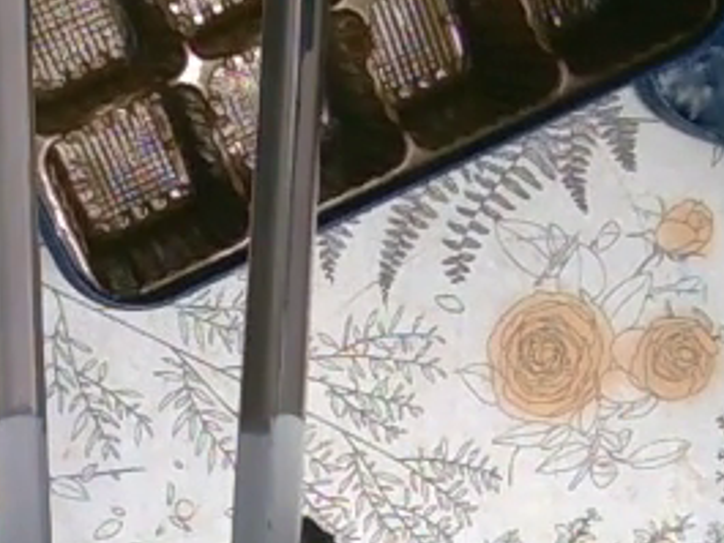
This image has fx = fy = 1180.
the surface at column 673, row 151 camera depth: 38.1 cm.
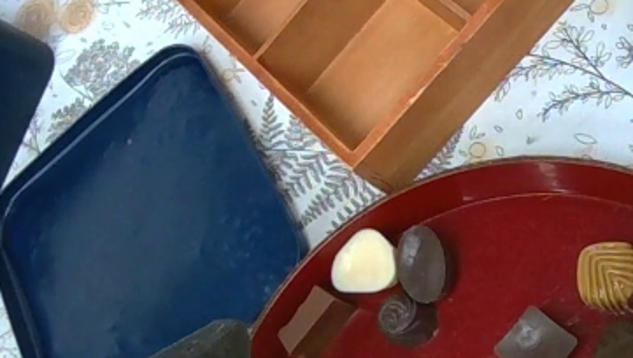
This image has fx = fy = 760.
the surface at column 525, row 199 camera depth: 34.9 cm.
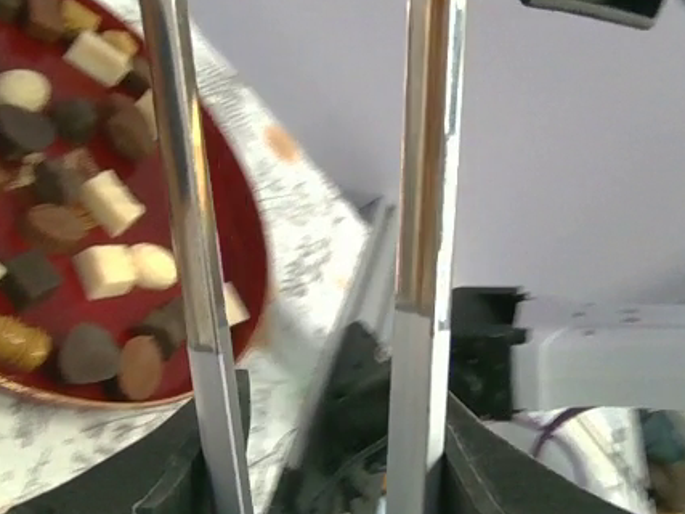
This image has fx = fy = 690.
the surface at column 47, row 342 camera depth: 33.2 cm.
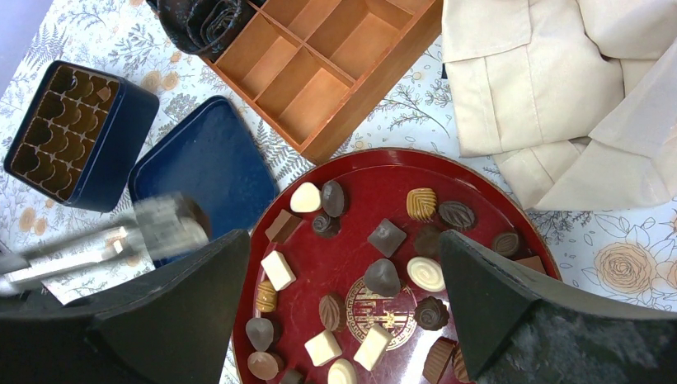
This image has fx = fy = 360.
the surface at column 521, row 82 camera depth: 29.1 cm.
